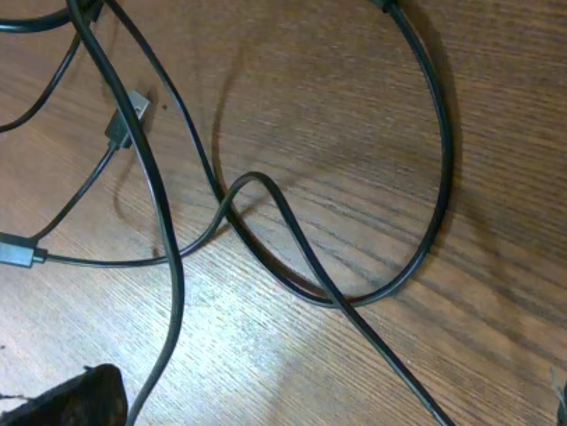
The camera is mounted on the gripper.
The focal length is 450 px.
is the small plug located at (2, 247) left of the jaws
Yes
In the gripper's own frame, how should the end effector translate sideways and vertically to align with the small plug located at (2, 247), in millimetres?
167 left, 29 down
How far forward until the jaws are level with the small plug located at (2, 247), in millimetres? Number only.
120
